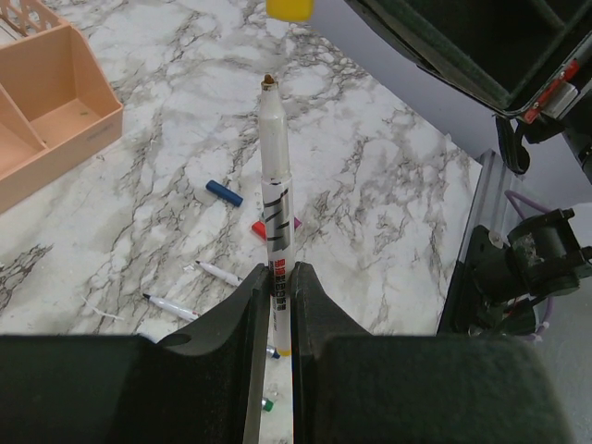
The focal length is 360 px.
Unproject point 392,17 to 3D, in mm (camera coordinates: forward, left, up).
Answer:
(86, -22, 50)

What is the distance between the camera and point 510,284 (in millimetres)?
454

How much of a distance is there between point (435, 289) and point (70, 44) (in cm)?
47.9

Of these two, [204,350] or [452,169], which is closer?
[204,350]

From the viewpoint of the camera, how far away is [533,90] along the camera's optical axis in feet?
0.350

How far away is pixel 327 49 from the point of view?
24.75 inches

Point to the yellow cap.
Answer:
(289,7)

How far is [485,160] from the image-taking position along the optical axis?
681mm

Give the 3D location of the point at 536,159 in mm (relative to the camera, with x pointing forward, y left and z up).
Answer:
(662, -436, 124)

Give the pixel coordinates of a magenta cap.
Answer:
(296, 222)

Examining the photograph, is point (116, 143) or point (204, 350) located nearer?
point (204, 350)

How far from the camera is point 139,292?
12.56 inches

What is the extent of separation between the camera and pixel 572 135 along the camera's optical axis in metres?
0.227

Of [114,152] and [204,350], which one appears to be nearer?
[204,350]

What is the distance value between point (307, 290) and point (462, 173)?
0.598 meters

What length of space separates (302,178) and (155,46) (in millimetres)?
253

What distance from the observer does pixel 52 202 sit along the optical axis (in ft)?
1.059

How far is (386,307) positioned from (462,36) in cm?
36.5

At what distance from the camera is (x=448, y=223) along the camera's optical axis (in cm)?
54.6
